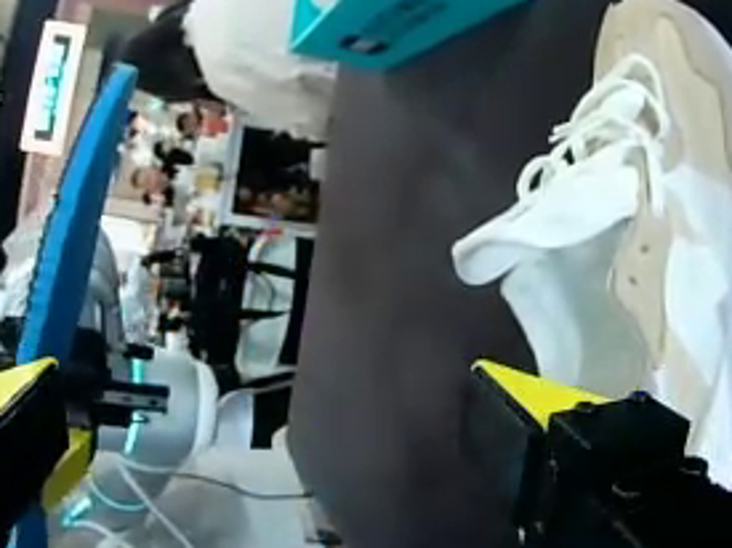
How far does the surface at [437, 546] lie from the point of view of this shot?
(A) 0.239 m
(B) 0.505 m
B
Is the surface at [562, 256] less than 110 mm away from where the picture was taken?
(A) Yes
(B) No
B
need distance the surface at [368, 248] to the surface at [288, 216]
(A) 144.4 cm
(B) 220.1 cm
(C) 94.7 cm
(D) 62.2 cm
B
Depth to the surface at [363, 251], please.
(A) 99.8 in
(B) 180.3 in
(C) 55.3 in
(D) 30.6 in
D
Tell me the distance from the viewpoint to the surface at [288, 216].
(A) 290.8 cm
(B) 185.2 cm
A
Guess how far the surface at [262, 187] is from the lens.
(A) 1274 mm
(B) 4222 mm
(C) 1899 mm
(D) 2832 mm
D
